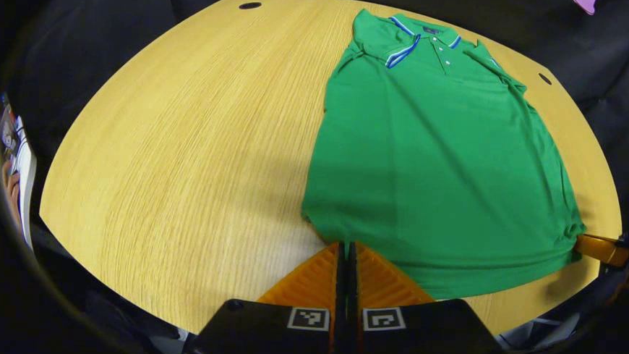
> Could you estimate how far the point at [326, 52] is from the camera? In m, please. Round it.
Approximately 0.28 m
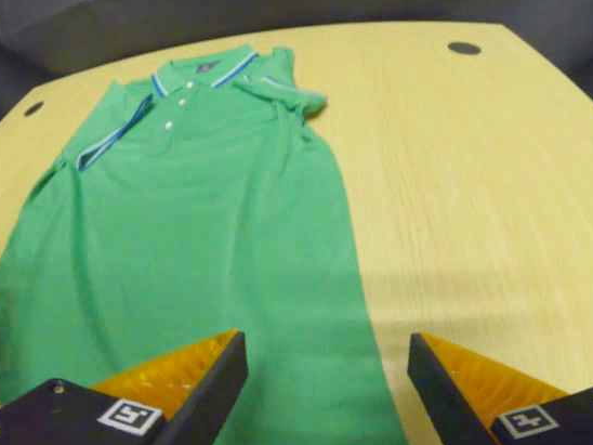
> Could you estimate how far the shirt at pixel [189, 256] is from the camera? In m, please. Round it.
Approximately 0.28 m
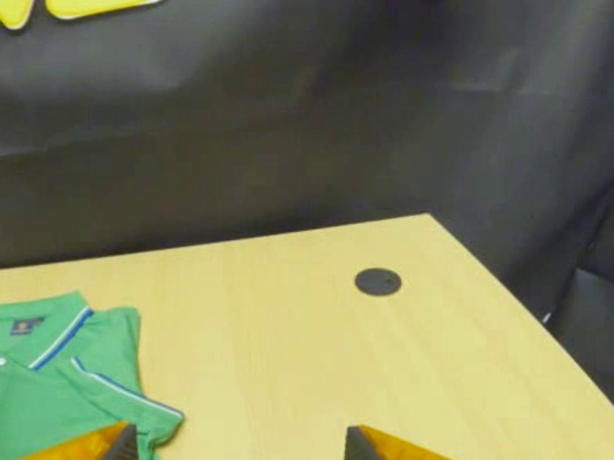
> Could you estimate how far the shirt at pixel [26, 397] is from the camera? In m, please. Round it.
Approximately 0.32 m
